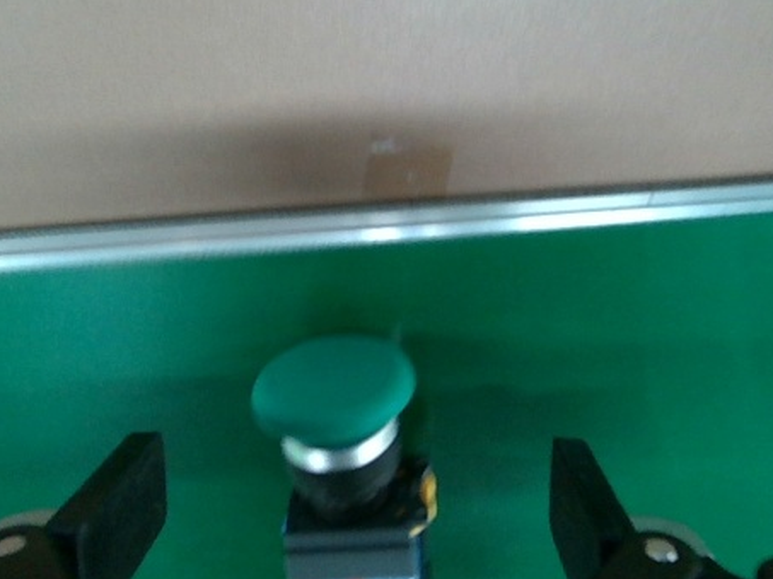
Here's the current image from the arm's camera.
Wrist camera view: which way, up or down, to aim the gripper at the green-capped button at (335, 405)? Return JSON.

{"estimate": "up"}

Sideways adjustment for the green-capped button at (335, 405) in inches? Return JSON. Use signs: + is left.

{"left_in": 0.3}

